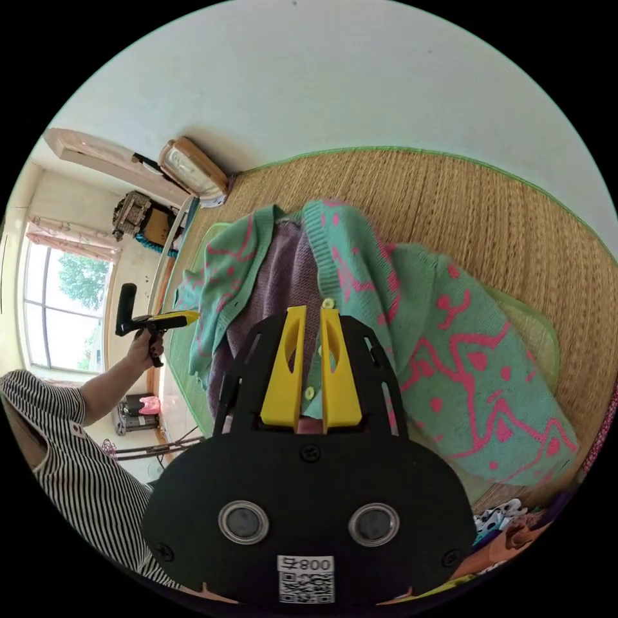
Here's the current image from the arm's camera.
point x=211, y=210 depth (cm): 65.0
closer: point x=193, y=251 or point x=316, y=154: point x=316, y=154
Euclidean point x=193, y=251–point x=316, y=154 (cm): 64.5
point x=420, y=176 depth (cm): 23.0
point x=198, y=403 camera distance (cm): 48.7
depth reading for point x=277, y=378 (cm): 7.3
